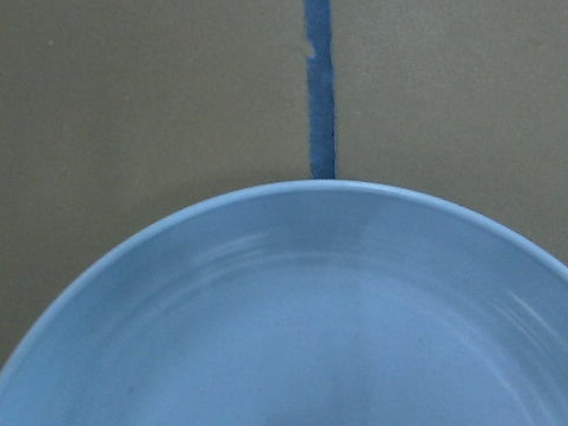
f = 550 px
Say the depth of the plate located at column 341, row 304. Report lengths in metres. Format: JSON -> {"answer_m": 0.179}
Along the viewing direction, how far away is the spot at column 99, row 146 (metres)? Format: JSON -> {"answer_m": 0.188}
For this photo, is the spot at column 523, row 31 or the spot at column 163, row 364 closer to the camera? Format: JSON -> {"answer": "spot at column 163, row 364"}
How far do you reckon the spot at column 338, row 327 is from the plate located at column 341, row 304 (metres)? Format: JSON -> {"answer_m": 0.007}
